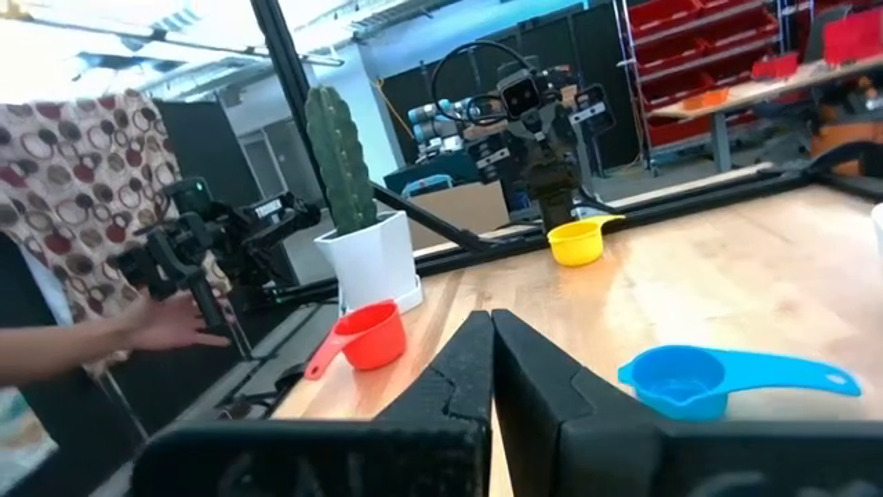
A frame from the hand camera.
<question>How far forward, along the gripper's axis, is the red cup from the tips of the jaws? (Unit: centimetres) A rough figure will do. Just the number.</question>
<answer>35</answer>
<question>Could you tell me how far to the left or right the red cup is from the fingers? (Unit: centimetres) A rough figure will do. Just the number. Use signs: + is left.</question>
<answer>+10</answer>
<question>Which direction along the image's vertical axis must the gripper shift to point at the red cup?</question>
<answer>down</answer>
